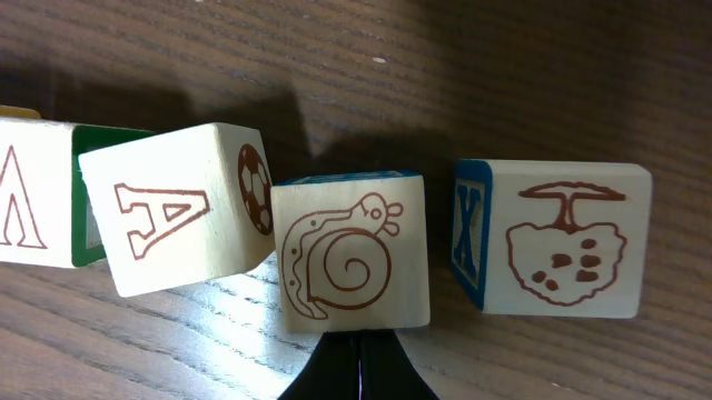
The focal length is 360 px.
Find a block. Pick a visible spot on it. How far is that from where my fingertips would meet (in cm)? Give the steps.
Where the fingertips would meet: at (351, 330), depth ≈ 9.5 cm
Block: at (550, 217), depth ≈ 6.8 cm
Forward = object depth - fingertip depth = 6.8 - 9.5 = -2.7 cm
Right of the fingertips ≈ 3.8 cm
Down from the fingertips ≈ -3.1 cm
Distance = √(forward² + right² + down²) = √((-2.7)² + 3.8² + (-3.1)²) = 5.6 cm
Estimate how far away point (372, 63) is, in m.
0.10
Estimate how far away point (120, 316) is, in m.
0.10
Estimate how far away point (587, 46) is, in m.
0.09
